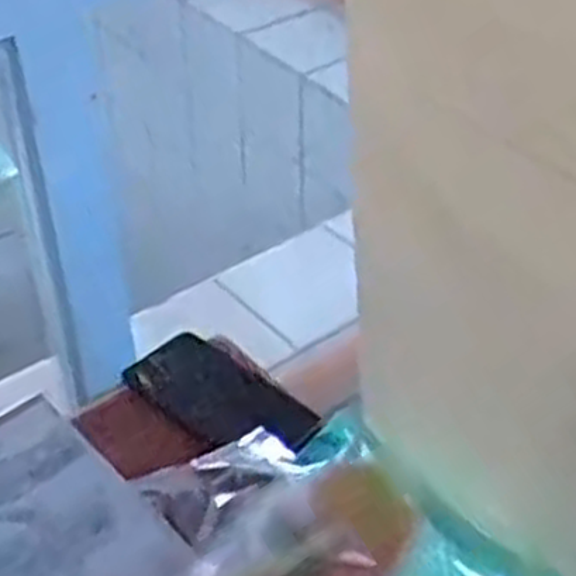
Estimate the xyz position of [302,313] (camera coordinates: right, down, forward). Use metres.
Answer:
(0.018, 0.033, 1.365)

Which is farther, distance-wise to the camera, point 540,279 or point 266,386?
point 266,386

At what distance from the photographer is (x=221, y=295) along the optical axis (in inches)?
57.26

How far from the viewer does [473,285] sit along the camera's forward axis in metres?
0.611

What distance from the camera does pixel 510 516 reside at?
0.688 meters

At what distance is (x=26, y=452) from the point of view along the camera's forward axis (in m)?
0.683

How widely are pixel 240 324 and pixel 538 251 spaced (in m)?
0.896

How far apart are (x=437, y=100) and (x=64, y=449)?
0.328 m

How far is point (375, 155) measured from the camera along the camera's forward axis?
2.086 ft

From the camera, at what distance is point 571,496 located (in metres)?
0.623

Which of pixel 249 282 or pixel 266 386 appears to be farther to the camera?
pixel 249 282

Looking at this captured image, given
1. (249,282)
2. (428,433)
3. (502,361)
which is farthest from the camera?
(249,282)

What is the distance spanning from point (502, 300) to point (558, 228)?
76 millimetres

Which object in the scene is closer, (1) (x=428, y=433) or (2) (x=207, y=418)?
(1) (x=428, y=433)

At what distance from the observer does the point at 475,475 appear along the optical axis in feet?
2.296

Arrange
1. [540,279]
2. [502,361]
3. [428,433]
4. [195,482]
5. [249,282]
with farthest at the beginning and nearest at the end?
[249,282] → [195,482] → [428,433] → [502,361] → [540,279]

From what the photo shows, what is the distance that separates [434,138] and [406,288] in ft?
0.395

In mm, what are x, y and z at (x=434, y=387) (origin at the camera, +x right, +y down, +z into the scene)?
(96, 66, 691)

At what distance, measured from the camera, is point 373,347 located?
726mm

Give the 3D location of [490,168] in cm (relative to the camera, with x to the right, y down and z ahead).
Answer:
(10.7, -6.3, 55.3)

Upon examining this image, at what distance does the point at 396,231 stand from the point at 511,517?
206 millimetres

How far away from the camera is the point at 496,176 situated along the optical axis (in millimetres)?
552

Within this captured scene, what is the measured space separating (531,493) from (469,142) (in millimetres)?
235
